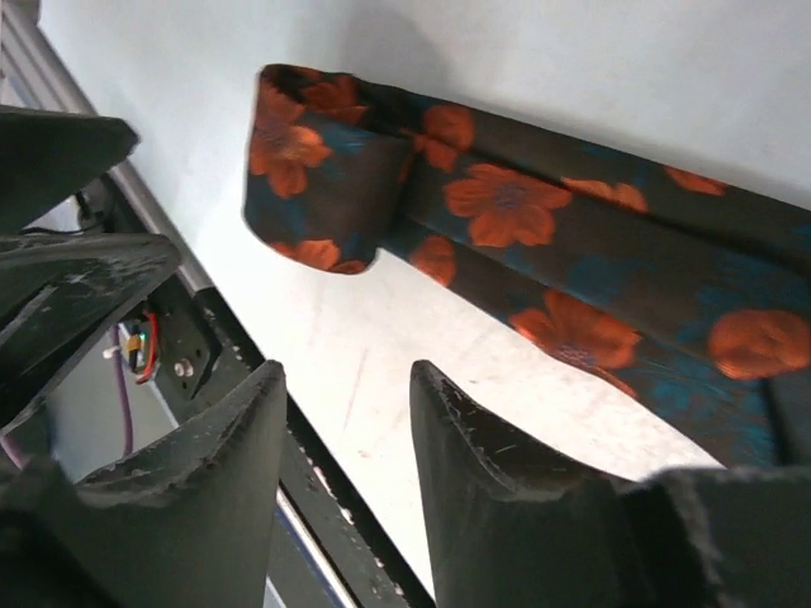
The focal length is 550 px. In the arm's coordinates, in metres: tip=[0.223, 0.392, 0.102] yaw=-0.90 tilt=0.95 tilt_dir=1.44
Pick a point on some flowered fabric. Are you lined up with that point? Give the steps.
Flowered fabric: at (681, 284)
Spot straight below the gripper: (499, 309)
Gap right in the picture ≈ 0.059 m
Gap up in the picture ≈ 0.020 m
Picture right, in the arm's axes = (cos(yaw), sin(yaw)) = (cos(-0.90), sin(-0.90)) = (0.622, -0.783)
Picture up, in the arm's axes = (-sin(yaw), cos(yaw)) = (0.783, 0.622)
Move = gap right × picture right + gap up × picture up = 0.059 × (0.622, -0.783) + 0.020 × (0.783, 0.622) = (0.052, -0.034) m
Target = tip + move = (0.223, 0.392) + (0.052, -0.034) = (0.275, 0.358) m
Length of the move = √(0.052² + (-0.034)²) = 0.062 m
Lined up (within 0.02 m)? 0.062 ≥ 0.02, so no
